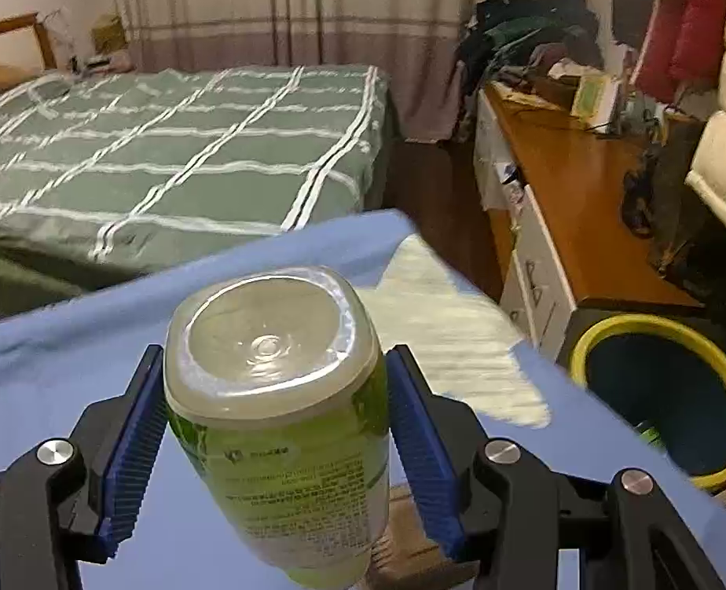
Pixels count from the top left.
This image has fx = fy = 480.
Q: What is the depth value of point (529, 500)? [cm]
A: approximately 6.9 cm
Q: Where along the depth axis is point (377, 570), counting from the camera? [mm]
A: approximately 219 mm
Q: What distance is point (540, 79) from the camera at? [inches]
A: approximately 69.1 in
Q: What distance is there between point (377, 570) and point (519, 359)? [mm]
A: approximately 219 mm
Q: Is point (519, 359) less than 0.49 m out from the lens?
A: yes
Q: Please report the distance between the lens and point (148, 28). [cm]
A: approximately 268.1 cm
